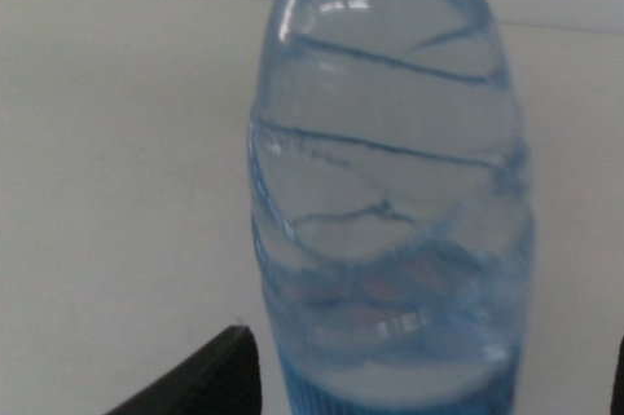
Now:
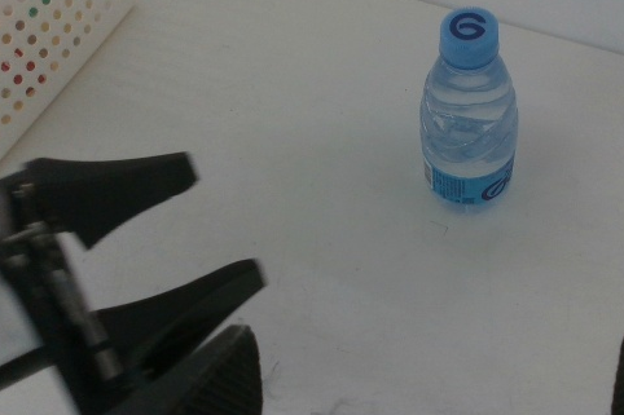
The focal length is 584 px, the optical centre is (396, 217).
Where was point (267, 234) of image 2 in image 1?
out of view
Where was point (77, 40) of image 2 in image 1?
out of view
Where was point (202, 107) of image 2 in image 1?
out of view
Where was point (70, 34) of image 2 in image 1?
out of view
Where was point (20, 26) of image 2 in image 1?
out of view
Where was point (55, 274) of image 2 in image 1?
moved
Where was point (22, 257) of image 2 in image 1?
moved
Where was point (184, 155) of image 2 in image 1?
moved
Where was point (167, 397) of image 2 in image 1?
on the gripper
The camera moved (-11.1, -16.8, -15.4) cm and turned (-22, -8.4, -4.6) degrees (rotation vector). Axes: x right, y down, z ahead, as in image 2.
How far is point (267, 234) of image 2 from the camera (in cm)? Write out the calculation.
In image 1: out of view, so can't triangulate
Depth by eye ≈ 44.8 cm
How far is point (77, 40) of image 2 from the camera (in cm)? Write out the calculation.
In image 1: out of view, so can't triangulate
Depth by eye ≈ 53.2 cm
